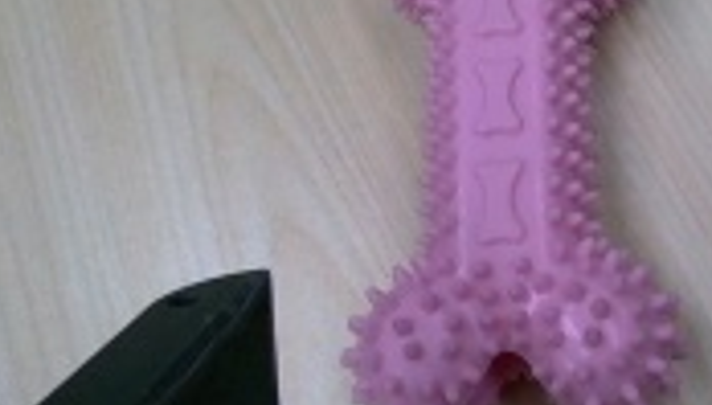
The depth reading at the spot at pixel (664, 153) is 17.5 centimeters.
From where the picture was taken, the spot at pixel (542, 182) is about 15.1 centimeters away.
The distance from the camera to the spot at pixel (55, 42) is 23.4 centimeters.
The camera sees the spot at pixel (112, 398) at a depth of 7.3 centimeters.
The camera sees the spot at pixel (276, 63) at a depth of 21.2 centimeters.
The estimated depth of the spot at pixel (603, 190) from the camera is 17.6 centimeters.
